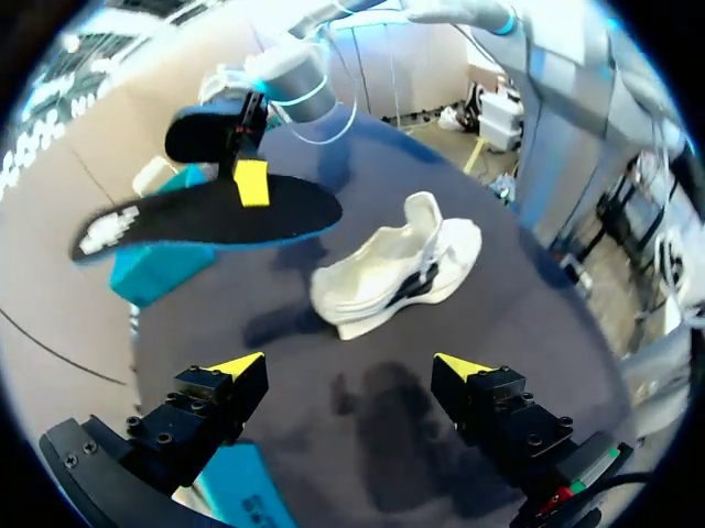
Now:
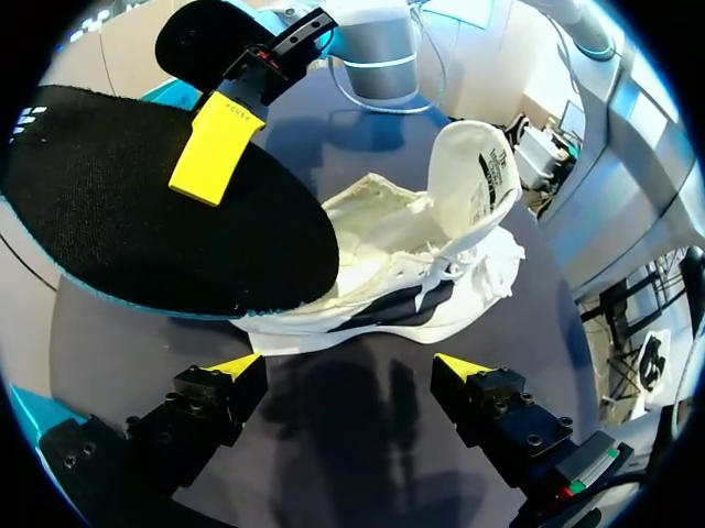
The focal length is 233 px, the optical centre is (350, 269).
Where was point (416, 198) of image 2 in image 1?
[404, 230]
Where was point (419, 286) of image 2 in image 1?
[418, 271]
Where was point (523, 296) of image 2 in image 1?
[495, 252]
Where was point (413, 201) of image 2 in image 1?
[403, 232]
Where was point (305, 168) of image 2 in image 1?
hidden
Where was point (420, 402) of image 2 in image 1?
[446, 336]
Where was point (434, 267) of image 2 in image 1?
[423, 259]
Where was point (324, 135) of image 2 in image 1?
[328, 189]
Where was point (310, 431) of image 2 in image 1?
[389, 373]
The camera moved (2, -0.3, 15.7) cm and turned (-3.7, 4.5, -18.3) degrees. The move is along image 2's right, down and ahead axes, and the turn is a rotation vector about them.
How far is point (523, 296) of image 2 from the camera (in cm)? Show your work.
In image 1: (495, 252)
Lens distortion: too large to triangulate
Depth by eye ≈ 23.2 cm
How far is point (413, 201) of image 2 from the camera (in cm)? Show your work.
In image 1: (403, 232)
Lens distortion: small
Corrected for the turn = (403, 232) rotated by (3.7, -4.5, 18.3) degrees = (396, 233)
Shift in y = 233 − 201 = 32 px
Pixels from centre = 233 − 269 = -36 px
Depth = (focal length × move down − pixels from centre × move ahead) ÷ shift = (233 × (-0.3) − (-36) × 15.7) ÷ 32 = (-69.9 − (-565.2)) ÷ 32 = 495.3 ÷ 32 = 15.5 cm
